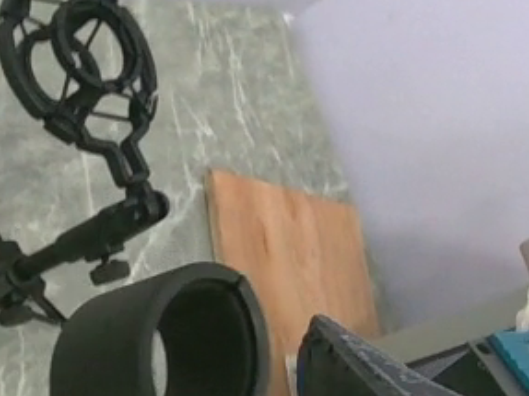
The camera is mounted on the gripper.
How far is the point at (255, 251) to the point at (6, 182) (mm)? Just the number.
256
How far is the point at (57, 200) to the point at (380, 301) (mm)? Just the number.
430
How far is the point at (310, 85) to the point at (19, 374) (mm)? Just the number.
536
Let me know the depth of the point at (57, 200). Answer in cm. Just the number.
59.9
